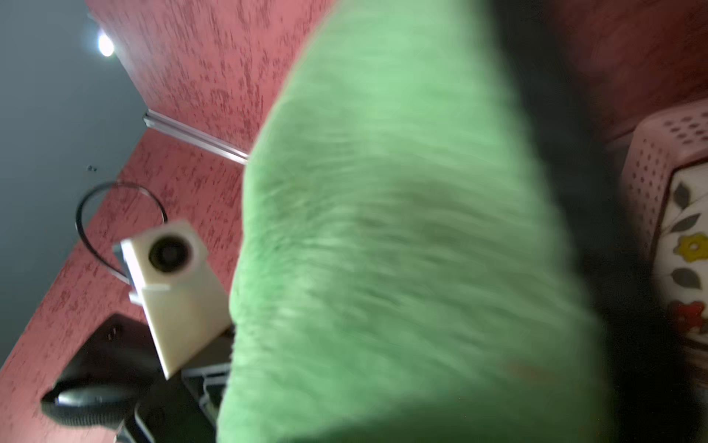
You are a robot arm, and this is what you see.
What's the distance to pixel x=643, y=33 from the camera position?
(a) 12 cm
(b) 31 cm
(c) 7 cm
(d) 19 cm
b
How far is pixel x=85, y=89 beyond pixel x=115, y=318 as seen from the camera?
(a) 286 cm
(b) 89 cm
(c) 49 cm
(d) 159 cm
d
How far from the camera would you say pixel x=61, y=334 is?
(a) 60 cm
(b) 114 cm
a
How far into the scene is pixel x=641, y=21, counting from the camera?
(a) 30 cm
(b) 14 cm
a
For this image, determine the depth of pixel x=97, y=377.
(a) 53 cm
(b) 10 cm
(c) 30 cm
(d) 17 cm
d
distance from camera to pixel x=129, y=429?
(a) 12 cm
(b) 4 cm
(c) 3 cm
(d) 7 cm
a
